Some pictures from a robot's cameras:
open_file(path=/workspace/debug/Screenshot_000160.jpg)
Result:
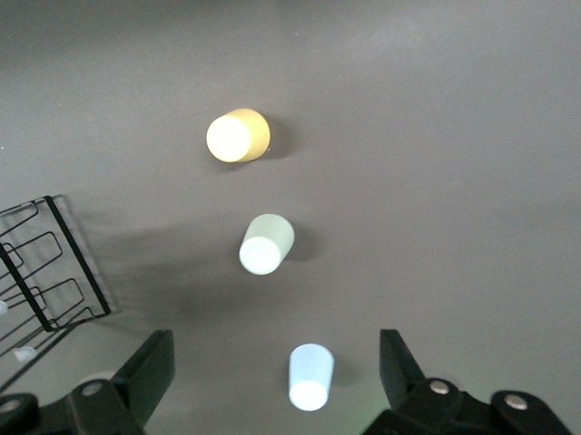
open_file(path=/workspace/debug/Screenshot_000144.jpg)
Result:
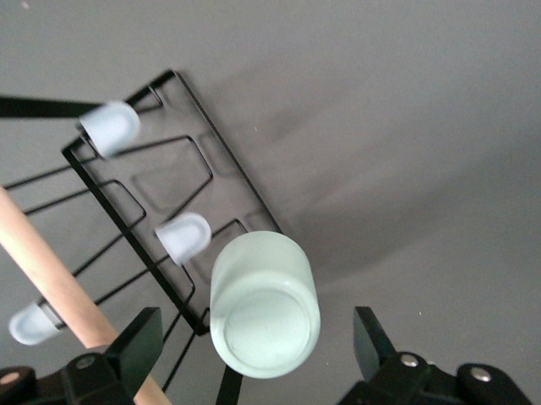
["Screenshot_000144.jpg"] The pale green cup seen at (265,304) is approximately 5.5cm in width.
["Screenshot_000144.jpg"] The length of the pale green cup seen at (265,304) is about 8.9cm.
